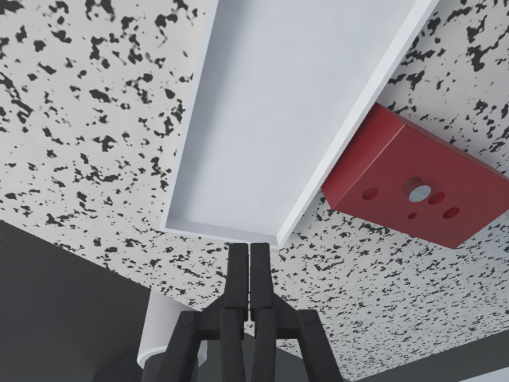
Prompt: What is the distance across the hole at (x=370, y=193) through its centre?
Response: 0.01 metres

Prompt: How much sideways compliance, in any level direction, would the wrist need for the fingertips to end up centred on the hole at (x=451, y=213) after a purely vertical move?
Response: 0.16 metres

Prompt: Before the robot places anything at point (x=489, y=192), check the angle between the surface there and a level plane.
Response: 0 deg

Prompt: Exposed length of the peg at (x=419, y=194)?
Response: 0.01 metres

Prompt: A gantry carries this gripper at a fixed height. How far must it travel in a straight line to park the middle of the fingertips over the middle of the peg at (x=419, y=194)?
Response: 0.11 metres

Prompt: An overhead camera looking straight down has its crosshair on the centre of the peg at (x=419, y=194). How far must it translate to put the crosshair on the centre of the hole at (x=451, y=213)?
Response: 0.05 metres

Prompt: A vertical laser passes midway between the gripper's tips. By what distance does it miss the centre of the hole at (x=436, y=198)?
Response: 0.14 metres

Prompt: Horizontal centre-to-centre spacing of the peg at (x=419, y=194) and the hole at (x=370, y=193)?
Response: 0.03 metres

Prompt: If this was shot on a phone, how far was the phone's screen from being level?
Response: 39 deg

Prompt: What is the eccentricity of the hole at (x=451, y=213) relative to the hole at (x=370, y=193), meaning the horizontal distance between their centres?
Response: 0.08 metres

